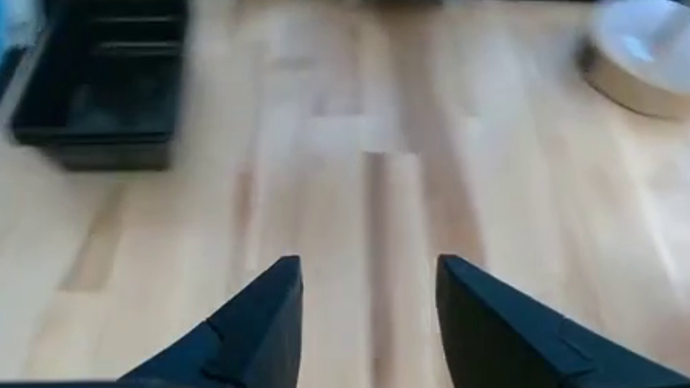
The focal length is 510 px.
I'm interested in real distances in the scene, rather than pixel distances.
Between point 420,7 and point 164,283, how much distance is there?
379 millimetres

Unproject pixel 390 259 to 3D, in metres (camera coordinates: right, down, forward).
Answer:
(0.032, 0.047, 0.368)

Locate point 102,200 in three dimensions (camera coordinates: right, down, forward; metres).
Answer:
(-0.183, 0.005, 0.378)

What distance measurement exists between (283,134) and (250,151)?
3.2cm

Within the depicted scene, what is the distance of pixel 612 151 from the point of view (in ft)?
1.454

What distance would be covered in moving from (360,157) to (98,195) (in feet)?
0.674

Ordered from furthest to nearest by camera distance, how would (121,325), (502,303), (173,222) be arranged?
(173,222), (121,325), (502,303)

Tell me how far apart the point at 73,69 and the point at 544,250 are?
0.411 meters

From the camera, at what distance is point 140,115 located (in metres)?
0.430

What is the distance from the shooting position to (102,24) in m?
0.455

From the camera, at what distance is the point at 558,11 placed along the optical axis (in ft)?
1.819

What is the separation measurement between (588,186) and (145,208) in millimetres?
350

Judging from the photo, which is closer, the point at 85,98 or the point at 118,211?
the point at 118,211

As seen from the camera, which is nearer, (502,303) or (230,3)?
(502,303)

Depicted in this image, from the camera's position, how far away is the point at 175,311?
0.334 meters

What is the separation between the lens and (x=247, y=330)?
7.0cm

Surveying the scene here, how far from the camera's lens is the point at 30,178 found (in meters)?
0.385

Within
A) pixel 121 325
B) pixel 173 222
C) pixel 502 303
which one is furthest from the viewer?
pixel 173 222

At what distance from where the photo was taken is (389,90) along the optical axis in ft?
1.514

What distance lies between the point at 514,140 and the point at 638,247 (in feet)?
0.411

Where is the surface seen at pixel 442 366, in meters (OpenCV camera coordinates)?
(0.062, 0.111, 0.329)

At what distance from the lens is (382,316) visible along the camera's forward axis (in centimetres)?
34.4

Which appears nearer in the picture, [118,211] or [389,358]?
[389,358]
